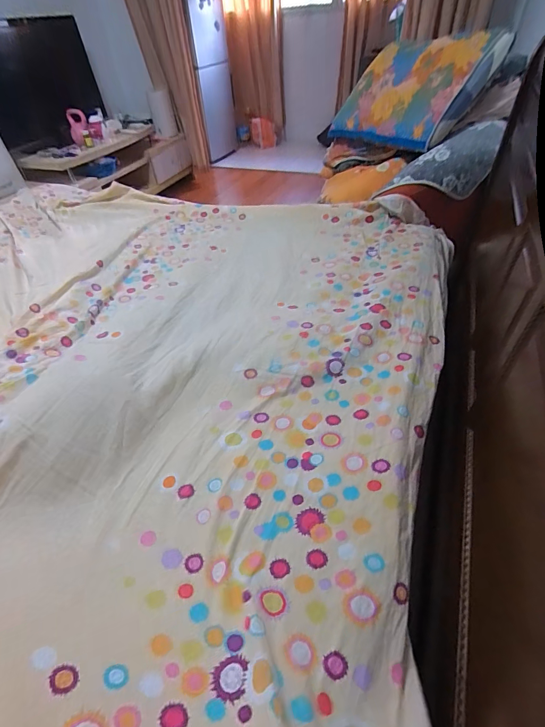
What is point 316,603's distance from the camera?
48.0cm

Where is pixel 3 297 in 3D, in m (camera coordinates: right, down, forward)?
(-0.862, -0.212, 1.114)

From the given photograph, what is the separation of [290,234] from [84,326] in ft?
2.618

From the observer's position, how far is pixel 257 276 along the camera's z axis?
1.138 metres

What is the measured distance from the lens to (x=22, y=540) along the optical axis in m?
0.522

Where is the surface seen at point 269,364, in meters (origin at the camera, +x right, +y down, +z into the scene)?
(-0.008, 0.002, 0.809)

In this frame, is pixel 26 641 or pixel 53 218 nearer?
pixel 26 641

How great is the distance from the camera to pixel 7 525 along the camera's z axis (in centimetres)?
53.5

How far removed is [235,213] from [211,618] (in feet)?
4.673

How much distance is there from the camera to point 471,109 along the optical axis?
1.218 m

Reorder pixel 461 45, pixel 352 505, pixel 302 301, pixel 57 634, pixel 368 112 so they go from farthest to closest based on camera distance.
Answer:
pixel 368 112
pixel 461 45
pixel 302 301
pixel 352 505
pixel 57 634

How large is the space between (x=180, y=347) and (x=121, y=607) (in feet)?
1.753

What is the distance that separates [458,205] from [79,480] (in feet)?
4.657

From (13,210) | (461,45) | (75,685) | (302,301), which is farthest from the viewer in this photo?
(13,210)

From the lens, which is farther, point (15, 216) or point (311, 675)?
point (15, 216)

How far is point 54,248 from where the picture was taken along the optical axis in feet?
4.483

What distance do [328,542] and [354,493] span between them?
0.092 m

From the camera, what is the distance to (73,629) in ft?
1.438

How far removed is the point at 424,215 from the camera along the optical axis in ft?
4.236

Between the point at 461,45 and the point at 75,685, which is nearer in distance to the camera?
the point at 75,685

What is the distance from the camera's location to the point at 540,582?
0.497m

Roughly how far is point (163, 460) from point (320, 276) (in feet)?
2.373

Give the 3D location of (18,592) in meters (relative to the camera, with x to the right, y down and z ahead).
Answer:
(-0.336, 0.303, 0.460)
